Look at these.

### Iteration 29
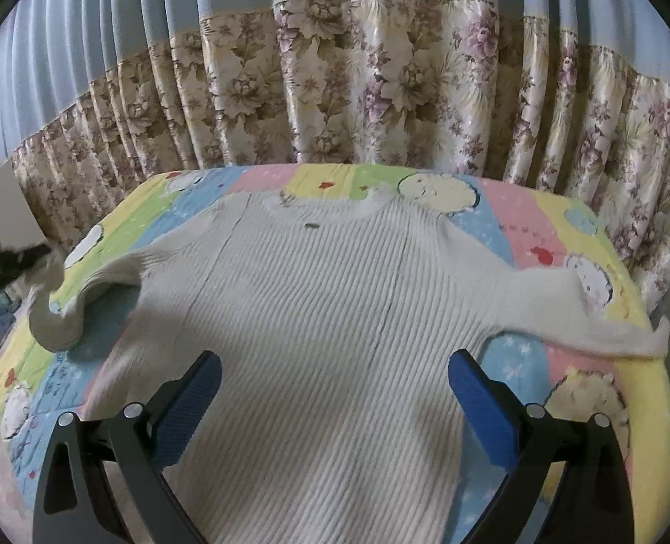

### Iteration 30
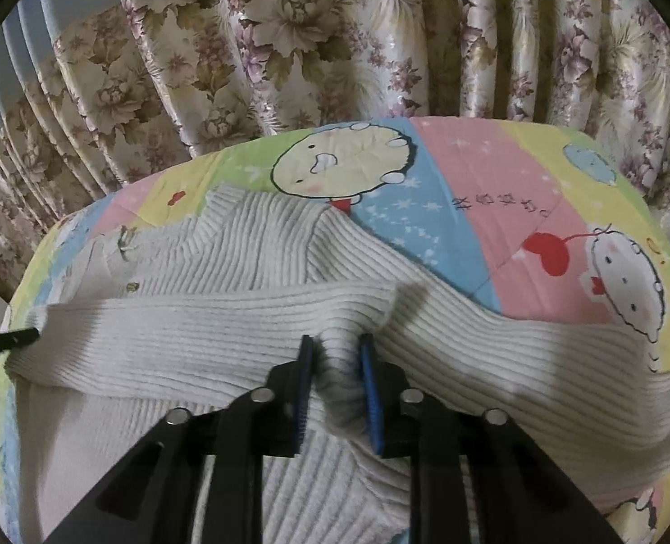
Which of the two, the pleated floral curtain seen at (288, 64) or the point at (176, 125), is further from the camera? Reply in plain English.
Between the point at (176, 125) and the pleated floral curtain seen at (288, 64), the one that lies farther from the camera is the point at (176, 125).
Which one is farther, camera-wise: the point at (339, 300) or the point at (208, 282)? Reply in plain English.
Comparing the point at (339, 300) with the point at (208, 282), the object at greater depth is the point at (208, 282).
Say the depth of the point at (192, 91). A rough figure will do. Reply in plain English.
Looking through the camera, the point at (192, 91) is about 17 inches away.
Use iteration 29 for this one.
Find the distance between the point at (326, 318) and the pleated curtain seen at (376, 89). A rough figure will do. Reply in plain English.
The vector from the point at (326, 318) to the pleated curtain seen at (376, 89) has a length of 21 inches.
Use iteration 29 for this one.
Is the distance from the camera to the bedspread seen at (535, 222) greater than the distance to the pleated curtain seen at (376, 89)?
No
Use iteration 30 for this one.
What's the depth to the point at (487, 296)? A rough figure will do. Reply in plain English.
The point at (487, 296) has a depth from the camera of 6 inches.
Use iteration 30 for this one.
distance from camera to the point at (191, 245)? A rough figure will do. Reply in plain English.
The distance between the lens and the point at (191, 245) is 8 inches.
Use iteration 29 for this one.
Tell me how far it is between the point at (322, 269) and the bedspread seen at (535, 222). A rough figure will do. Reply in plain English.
The direct distance between the point at (322, 269) and the bedspread seen at (535, 222) works out to 14 inches.
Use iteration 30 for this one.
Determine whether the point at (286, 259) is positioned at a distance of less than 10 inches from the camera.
Yes
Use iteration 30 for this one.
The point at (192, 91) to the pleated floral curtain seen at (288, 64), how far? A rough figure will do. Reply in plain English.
Between the point at (192, 91) and the pleated floral curtain seen at (288, 64), the distance is 9 inches.
